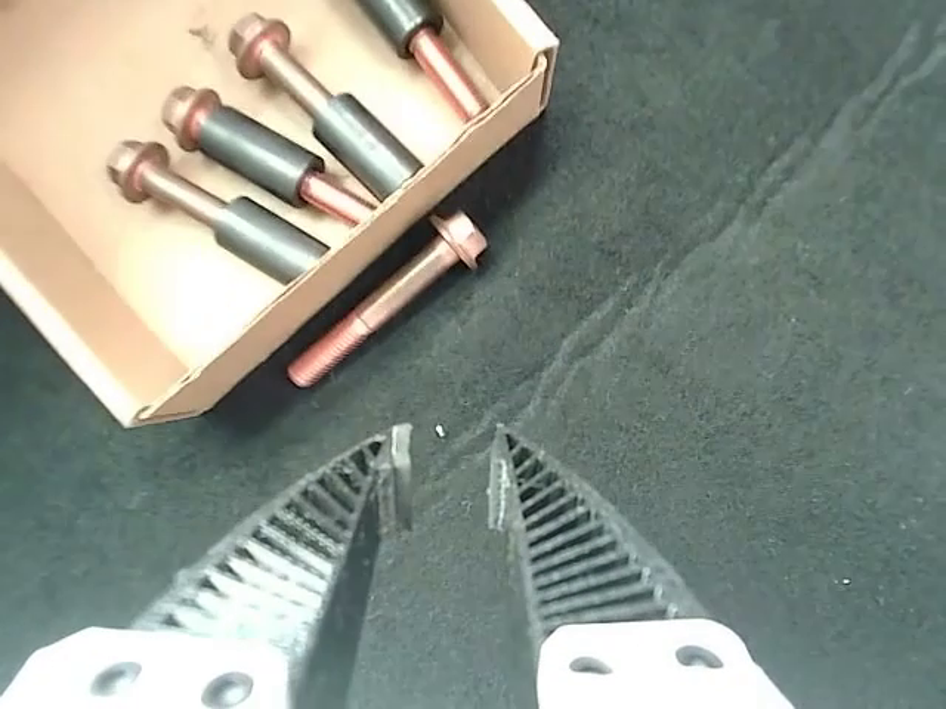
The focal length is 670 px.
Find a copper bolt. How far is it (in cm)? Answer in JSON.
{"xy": [388, 300], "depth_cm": 18.7}
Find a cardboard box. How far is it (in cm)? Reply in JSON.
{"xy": [79, 269], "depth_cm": 18.9}
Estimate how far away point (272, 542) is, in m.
0.10
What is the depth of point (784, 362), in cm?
18.3
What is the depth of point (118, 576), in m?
0.20
